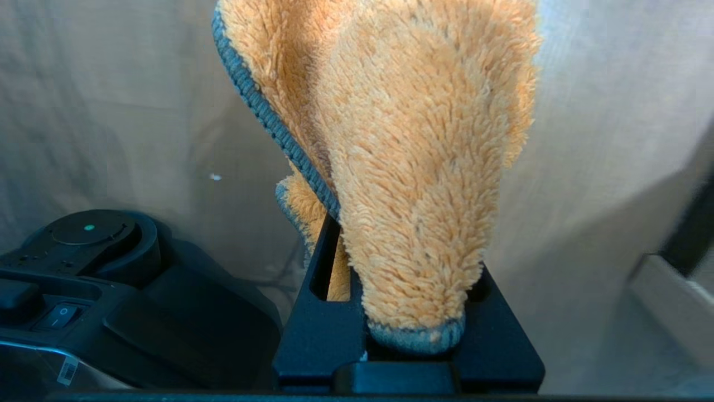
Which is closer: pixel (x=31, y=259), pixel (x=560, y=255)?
Checking pixel (x=31, y=259) against pixel (x=560, y=255), the one with less depth is pixel (x=31, y=259).
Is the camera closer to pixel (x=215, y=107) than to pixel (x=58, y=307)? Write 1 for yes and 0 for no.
0
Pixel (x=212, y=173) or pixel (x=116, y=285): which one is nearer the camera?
Weighing pixel (x=212, y=173) against pixel (x=116, y=285) for camera distance, the nearer is pixel (x=116, y=285).
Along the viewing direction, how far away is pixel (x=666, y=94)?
From the viewpoint of this photo, pixel (x=666, y=94) is 37.8 cm away.
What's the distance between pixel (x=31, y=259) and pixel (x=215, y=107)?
Pixel (x=31, y=259) and pixel (x=215, y=107) sit about 24.1 cm from each other.
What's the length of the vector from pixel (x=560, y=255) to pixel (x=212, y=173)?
Between pixel (x=560, y=255) and pixel (x=212, y=173), the distance is 46.8 cm.
